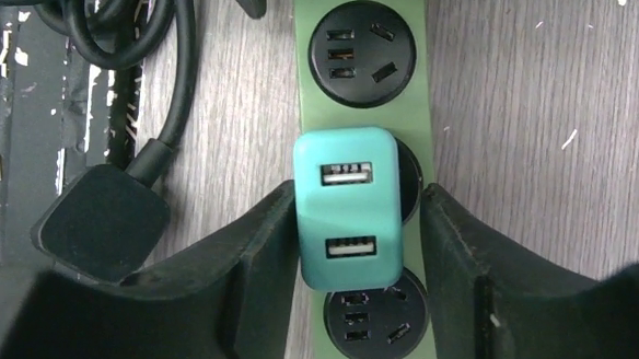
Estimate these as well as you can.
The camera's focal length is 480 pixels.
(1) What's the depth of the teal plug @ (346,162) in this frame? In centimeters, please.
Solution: 11.4 centimeters, roughly.
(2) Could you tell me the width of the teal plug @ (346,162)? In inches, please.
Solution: 1.0 inches
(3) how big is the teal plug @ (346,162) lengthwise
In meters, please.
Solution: It measures roughly 0.039 meters.
